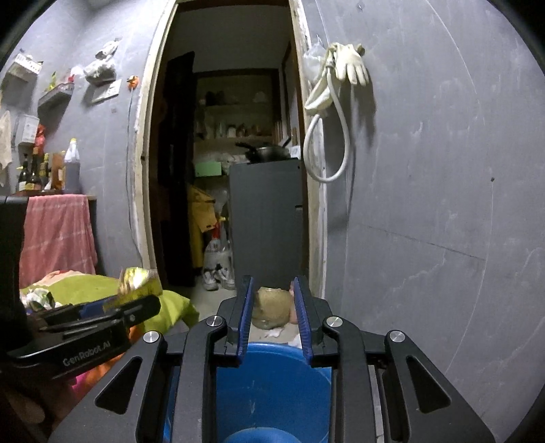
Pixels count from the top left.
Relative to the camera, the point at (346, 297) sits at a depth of 82 cm.
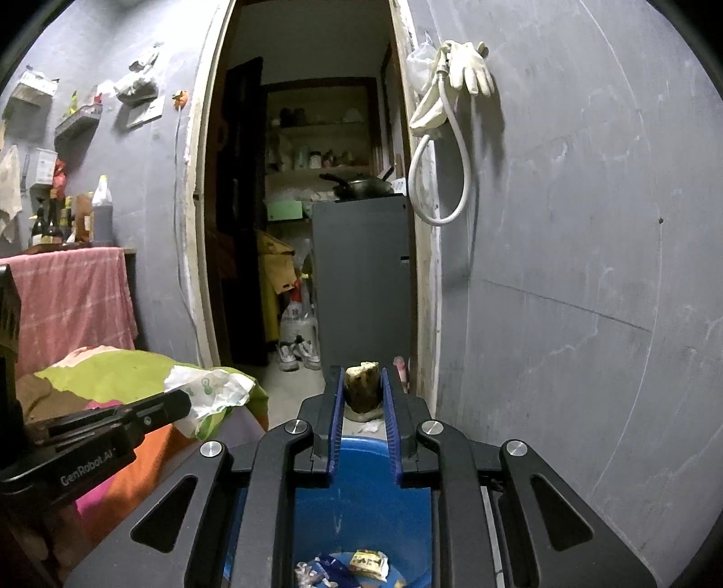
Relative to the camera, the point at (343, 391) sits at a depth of 10 cm.
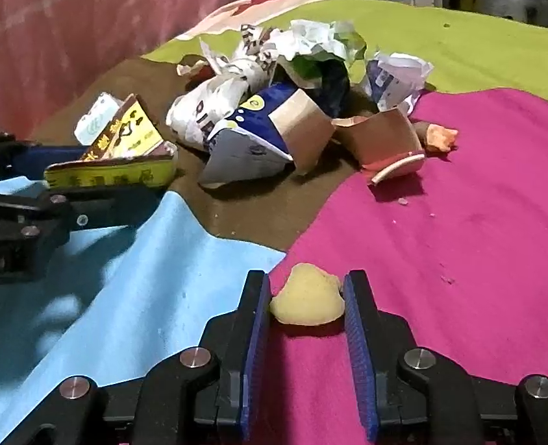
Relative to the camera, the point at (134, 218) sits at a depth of 17 cm.
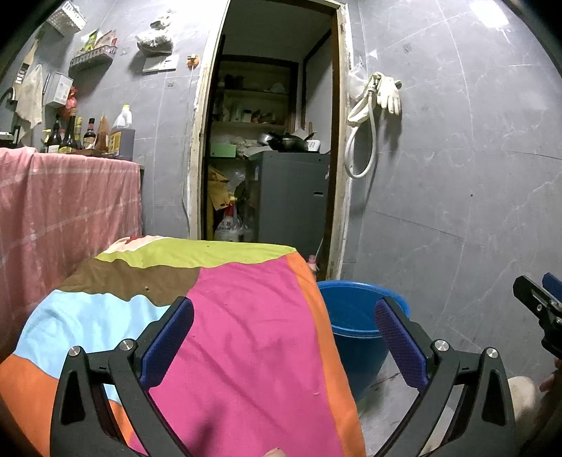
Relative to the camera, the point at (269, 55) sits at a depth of 171 cm.
